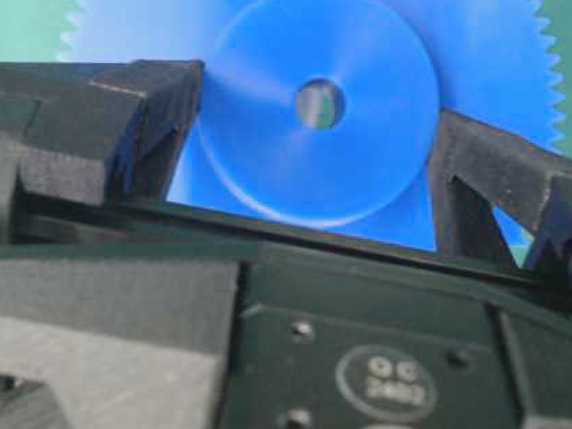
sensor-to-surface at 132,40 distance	7.1in
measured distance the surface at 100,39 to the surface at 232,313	4.0in
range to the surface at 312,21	6.9in
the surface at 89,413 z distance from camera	3.5in
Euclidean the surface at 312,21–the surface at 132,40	1.4in
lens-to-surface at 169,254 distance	4.0in
